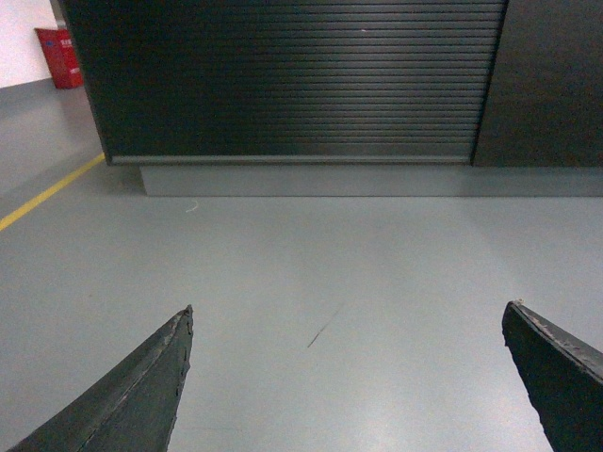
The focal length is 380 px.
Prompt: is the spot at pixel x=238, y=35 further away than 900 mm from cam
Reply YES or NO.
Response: YES

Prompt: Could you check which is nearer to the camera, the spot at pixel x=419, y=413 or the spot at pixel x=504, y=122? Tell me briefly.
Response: The spot at pixel x=419, y=413, by the look of it.

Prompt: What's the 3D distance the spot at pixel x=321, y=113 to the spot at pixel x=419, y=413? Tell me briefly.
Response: It comes to 960 mm.

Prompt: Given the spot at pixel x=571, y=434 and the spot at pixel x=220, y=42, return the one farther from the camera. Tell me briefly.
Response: The more distant is the spot at pixel x=220, y=42.

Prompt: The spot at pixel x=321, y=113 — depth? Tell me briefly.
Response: Approximately 1289 mm.

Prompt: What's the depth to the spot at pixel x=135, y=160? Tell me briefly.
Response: Roughly 1404 mm.

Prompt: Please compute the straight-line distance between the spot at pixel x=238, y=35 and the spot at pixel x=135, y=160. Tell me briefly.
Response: I get 599 mm.

